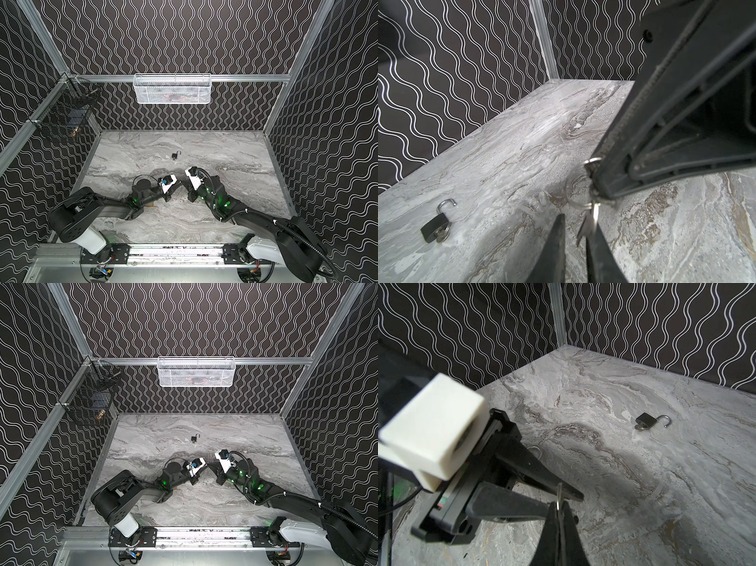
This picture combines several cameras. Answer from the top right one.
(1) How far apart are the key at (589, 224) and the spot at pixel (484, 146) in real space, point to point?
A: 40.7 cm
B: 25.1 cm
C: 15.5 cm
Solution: A
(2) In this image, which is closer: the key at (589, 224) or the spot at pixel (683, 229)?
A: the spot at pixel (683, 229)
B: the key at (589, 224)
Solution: B
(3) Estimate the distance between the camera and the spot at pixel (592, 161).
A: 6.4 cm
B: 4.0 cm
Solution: A
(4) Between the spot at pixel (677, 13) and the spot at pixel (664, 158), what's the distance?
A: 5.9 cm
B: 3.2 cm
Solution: A
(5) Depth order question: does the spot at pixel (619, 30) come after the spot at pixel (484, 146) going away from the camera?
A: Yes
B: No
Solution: A
